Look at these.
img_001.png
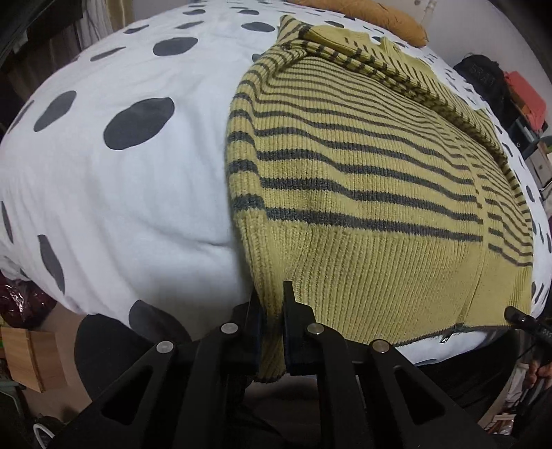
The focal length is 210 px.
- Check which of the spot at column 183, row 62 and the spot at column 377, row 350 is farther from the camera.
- the spot at column 183, row 62
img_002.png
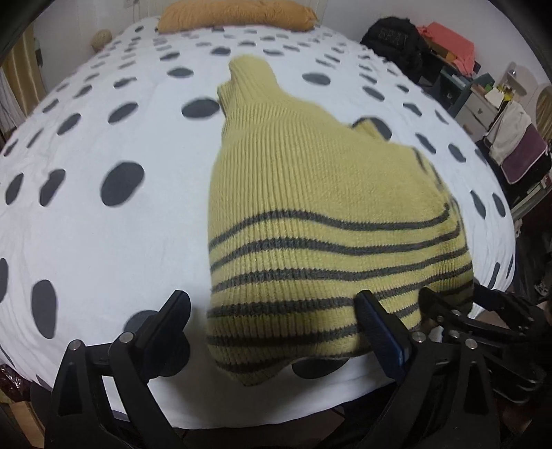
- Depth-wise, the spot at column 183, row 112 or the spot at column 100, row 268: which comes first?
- the spot at column 100, row 268
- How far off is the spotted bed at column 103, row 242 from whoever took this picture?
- 15.0 centimeters
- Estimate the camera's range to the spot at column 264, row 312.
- 9.3 centimeters
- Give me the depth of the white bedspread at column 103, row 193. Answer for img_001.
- 10.5 centimeters
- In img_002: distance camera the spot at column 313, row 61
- 43.6 centimeters
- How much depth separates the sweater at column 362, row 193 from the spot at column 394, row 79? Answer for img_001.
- 7.9 centimeters
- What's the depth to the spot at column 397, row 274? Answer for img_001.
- 11.7 centimeters
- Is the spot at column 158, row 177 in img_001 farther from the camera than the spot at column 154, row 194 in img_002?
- no
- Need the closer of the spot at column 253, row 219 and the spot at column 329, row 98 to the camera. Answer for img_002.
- the spot at column 253, row 219
